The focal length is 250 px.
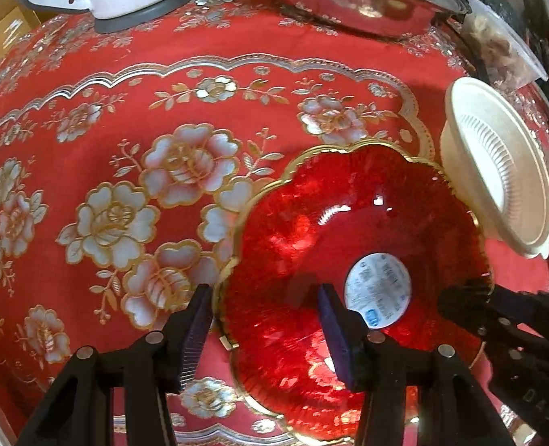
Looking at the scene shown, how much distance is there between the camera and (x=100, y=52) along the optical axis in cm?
16.5

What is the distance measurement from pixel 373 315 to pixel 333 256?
4.2cm

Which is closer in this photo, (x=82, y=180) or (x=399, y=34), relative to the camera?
(x=82, y=180)

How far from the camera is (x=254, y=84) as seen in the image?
0.160m

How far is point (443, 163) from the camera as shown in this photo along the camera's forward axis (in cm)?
15.0

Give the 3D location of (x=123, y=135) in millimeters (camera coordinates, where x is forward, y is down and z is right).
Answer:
(143, -61, -104)

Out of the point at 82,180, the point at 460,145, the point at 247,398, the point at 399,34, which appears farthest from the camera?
the point at 399,34

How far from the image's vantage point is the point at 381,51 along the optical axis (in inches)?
7.35

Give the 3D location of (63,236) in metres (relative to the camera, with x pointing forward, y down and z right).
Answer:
(0.122, 0.008, -0.141)

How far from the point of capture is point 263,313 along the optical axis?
0.377 feet

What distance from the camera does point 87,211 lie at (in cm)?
12.8

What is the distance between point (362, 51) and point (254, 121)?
5.45 inches

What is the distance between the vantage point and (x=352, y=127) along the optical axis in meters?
0.157

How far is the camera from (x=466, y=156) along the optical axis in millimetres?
108

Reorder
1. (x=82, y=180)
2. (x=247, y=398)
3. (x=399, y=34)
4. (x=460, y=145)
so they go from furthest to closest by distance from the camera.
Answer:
1. (x=399, y=34)
2. (x=82, y=180)
3. (x=460, y=145)
4. (x=247, y=398)

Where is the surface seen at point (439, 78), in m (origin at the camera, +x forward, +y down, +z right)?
(0.189, -0.153, 0.177)

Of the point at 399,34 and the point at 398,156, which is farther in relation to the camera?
the point at 399,34

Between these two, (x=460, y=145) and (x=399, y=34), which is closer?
(x=460, y=145)

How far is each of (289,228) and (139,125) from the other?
0.409 feet

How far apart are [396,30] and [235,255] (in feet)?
0.823

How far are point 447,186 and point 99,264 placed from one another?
21.4 centimetres

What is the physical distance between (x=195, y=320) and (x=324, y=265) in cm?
7.3

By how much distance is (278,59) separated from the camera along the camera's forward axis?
16.9cm
